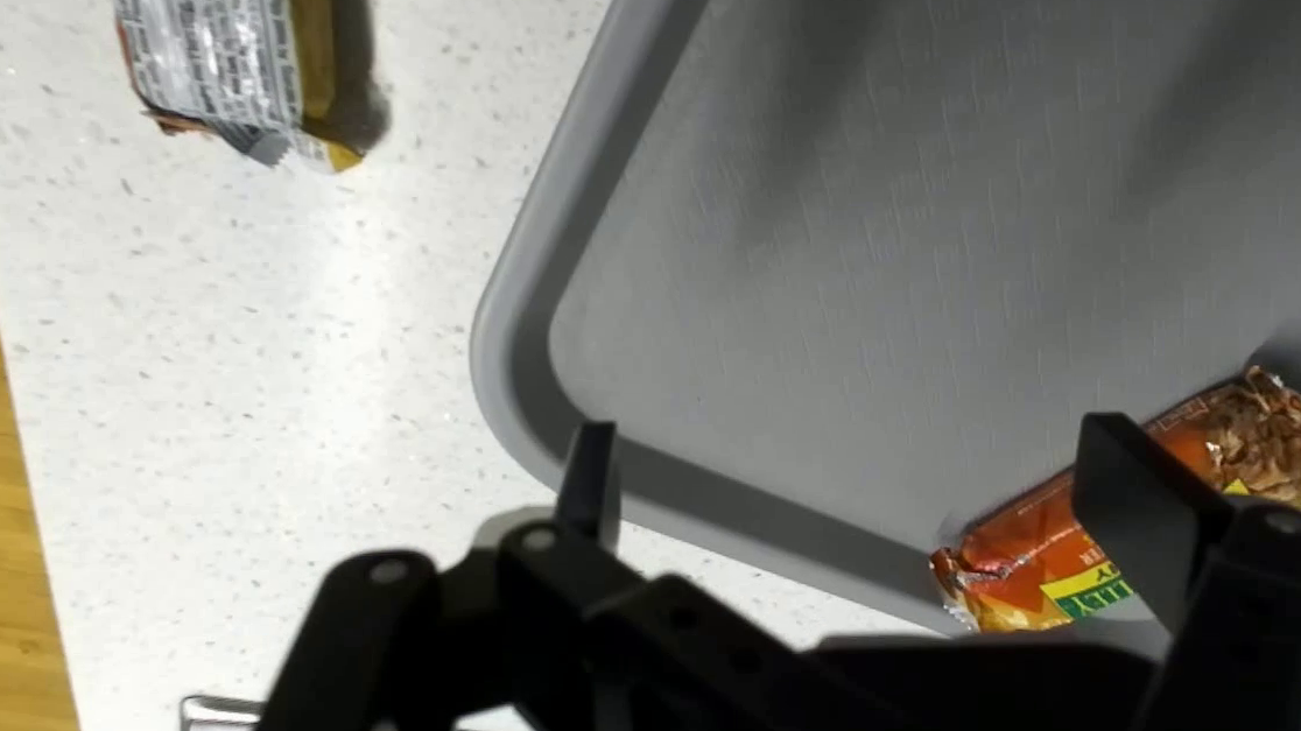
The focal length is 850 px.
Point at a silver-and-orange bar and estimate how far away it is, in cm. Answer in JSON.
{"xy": [212, 33], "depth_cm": 17.8}
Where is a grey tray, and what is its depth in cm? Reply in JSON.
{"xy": [890, 248], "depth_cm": 23.5}
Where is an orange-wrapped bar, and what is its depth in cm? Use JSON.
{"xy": [1029, 564], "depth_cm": 27.2}
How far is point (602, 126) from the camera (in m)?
0.200
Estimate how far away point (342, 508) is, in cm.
29.4
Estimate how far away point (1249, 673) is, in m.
0.078
